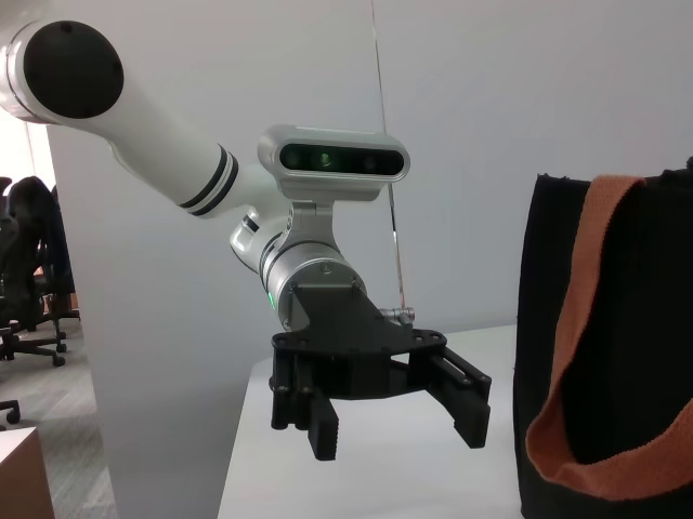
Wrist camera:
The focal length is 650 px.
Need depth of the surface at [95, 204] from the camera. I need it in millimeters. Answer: I'd say 819 millimeters.
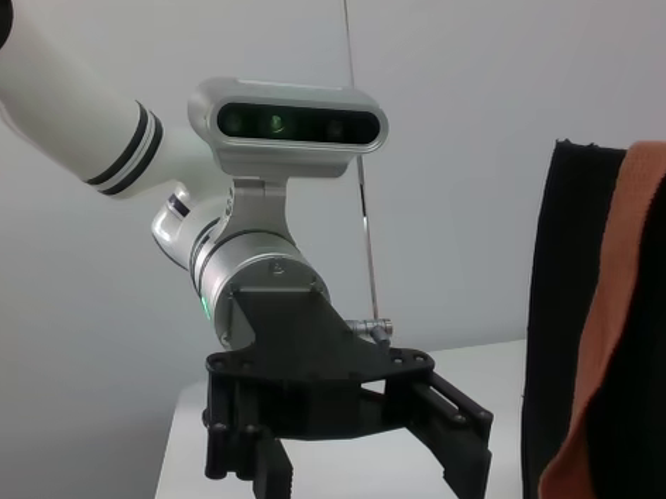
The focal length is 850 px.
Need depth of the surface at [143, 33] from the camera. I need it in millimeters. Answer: I'd say 810 millimeters.
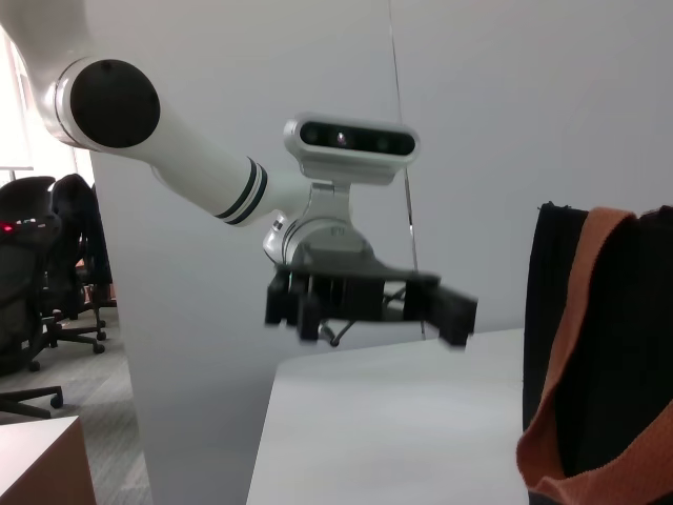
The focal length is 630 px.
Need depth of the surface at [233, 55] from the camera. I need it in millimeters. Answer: I'd say 831 millimeters.
